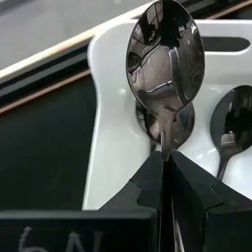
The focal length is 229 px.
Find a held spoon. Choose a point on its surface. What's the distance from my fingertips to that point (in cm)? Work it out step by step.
Where the fingertips would meet: pixel (171, 163), depth ~ 10.9 cm
Held spoon: pixel (164, 57), depth ~ 10.3 cm
Forward = object depth - fingertip depth = 10.3 - 10.9 = -0.6 cm
Right of the fingertips ~ -0.3 cm
Down from the fingertips ~ -4.9 cm
Total distance = sqrt(forward**2 + right**2 + down**2) = sqrt((-0.6)**2 + (-0.3)**2 + (-4.9)**2) = 4.9 cm
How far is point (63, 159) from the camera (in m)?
0.234
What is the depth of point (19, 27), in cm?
105.1
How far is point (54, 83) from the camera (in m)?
0.242
